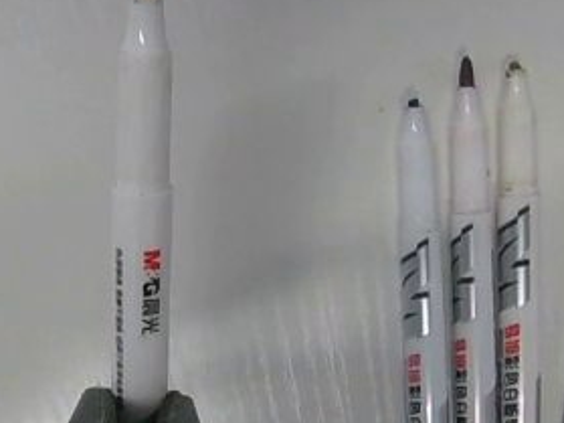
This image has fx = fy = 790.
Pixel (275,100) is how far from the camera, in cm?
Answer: Approximately 19.1 cm.
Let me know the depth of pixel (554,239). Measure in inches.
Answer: Approximately 8.3 in.
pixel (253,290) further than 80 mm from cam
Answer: Yes.
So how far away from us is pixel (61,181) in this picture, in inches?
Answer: Approximately 7.2 in.
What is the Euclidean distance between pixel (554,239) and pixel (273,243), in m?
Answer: Approximately 0.072 m.
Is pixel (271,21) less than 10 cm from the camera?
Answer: No.
